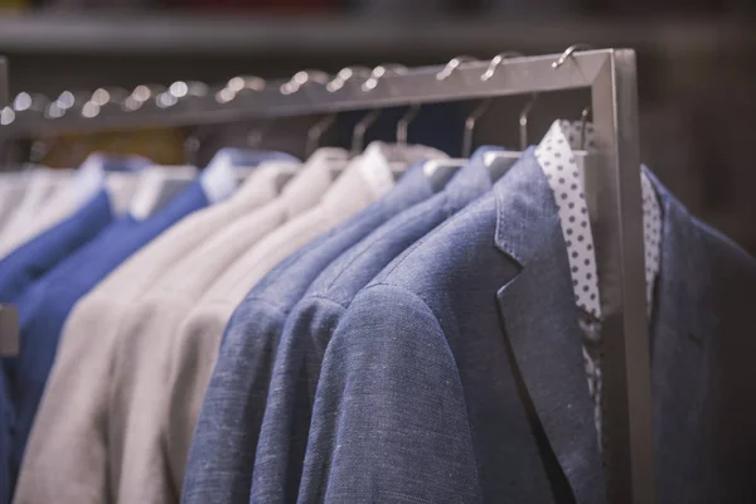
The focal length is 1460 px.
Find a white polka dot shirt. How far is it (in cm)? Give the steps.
Position in the image: (584, 237)
Edge pixels: (568, 121), (599, 436)
Apparent size = √((599 - 568)² + (436 - 121)²) = 317 px
True size ≈ 28.1 cm
Depth = focal length × true size / apparent size = 1460 × 28.1 / 317 = 129.4 cm
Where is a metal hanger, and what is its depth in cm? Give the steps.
Position in the image: (376, 112)
Edge pixels: (352, 154), (387, 64)
Apparent size = √((387 - 352)² + (154 - 64)²) = 97 px
True size ≈ 10.2 cm
Depth = focal length × true size / apparent size = 1460 × 10.2 / 97 = 153.5 cm
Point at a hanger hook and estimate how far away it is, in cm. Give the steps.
Position in the image: (484, 102)
Edge pixels: (463, 156), (504, 52)
Apparent size = √((504 - 463)² + (156 - 52)²) = 112 px
True size ≈ 10.8 cm
Depth = focal length × true size / apparent size = 1460 × 10.8 / 112 = 140.8 cm
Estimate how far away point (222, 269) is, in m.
1.410
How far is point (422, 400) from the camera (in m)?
1.171
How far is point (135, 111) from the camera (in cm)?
171.5
